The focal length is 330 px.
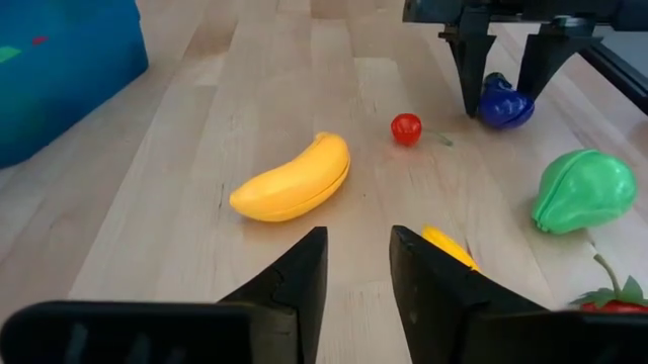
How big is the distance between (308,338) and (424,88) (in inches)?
12.14

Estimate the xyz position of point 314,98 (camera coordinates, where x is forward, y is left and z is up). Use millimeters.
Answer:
(314, 12, 83)

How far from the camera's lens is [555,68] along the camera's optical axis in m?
0.270

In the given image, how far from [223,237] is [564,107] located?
341 mm

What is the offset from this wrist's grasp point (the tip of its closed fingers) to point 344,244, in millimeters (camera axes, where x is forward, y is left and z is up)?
(101, -1, -19)

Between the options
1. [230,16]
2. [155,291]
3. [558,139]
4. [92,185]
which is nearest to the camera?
[155,291]

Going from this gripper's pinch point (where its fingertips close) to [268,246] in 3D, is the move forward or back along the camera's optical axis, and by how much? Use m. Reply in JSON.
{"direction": "forward", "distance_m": 0.098}

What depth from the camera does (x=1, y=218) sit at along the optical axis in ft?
0.697

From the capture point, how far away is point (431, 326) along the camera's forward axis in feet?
0.234

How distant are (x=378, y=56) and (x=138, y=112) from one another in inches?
10.07

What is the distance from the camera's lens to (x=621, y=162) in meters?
0.204

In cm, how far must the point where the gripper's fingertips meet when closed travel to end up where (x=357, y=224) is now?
11.3

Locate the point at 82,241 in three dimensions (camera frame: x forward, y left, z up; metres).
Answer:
(0.204, 0.154, -0.035)

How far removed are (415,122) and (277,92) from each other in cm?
13.7

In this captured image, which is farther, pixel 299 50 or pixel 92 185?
pixel 299 50

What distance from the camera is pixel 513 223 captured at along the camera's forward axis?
0.227m

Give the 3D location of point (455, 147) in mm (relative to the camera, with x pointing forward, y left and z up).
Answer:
(277, -108, 32)

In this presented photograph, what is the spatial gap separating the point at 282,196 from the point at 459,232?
0.395 ft

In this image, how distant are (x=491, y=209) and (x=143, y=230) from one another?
238mm

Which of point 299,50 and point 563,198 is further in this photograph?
point 299,50

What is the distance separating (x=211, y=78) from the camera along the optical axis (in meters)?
0.331

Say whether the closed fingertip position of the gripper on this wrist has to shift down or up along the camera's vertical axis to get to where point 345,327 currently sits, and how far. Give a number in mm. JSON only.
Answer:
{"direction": "down", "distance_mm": 58}

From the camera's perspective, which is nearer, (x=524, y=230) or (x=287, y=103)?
(x=524, y=230)

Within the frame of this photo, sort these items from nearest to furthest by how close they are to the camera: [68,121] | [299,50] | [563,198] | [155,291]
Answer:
1. [155,291]
2. [563,198]
3. [68,121]
4. [299,50]

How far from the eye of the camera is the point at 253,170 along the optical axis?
0.820 feet

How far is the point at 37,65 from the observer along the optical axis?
232 mm

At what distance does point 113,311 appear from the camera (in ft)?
0.115
